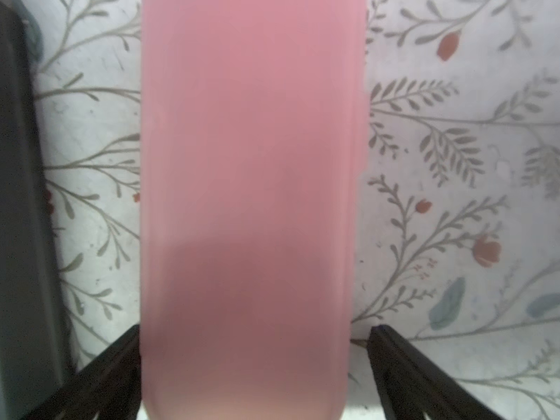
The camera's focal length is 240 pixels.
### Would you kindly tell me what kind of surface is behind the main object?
A pale surface with a botanical print

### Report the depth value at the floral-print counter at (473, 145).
0.105 m

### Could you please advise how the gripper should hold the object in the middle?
Gently, by its two long sides

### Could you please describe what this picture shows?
A long, pink, rounded-edged object is seen up close against a pale surface printed with leafy sprigs and small reddish flowers, with dark gripper fingertips at the bottom and a dark strip along the left edge.

